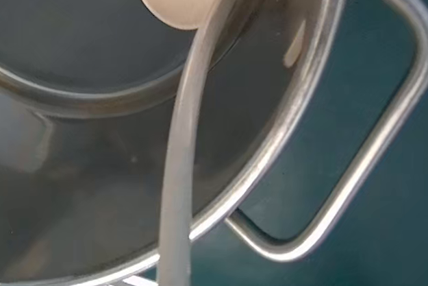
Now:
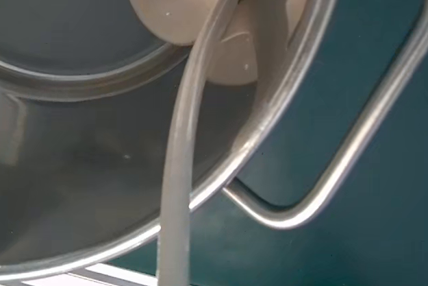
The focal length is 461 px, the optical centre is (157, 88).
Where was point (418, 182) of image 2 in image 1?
out of view
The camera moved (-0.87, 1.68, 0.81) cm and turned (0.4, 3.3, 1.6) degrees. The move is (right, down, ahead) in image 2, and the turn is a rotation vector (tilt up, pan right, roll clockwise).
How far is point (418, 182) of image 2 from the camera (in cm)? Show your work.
Same point in image 1: out of view, so can't triangulate
Depth by eye: about 34.7 cm
